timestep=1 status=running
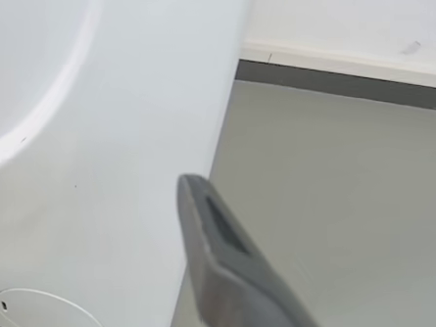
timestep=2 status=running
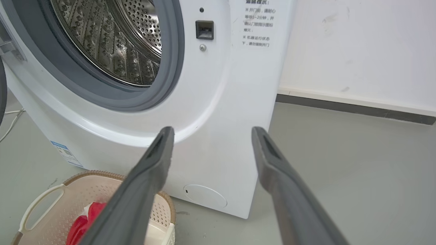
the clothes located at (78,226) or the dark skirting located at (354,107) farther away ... the dark skirting
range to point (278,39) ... 20.9 cm
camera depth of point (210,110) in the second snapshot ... 30.4 cm
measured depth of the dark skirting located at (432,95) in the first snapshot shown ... 94.0 cm
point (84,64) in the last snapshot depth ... 43.9 cm
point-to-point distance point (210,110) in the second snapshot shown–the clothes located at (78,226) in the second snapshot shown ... 48.0 cm
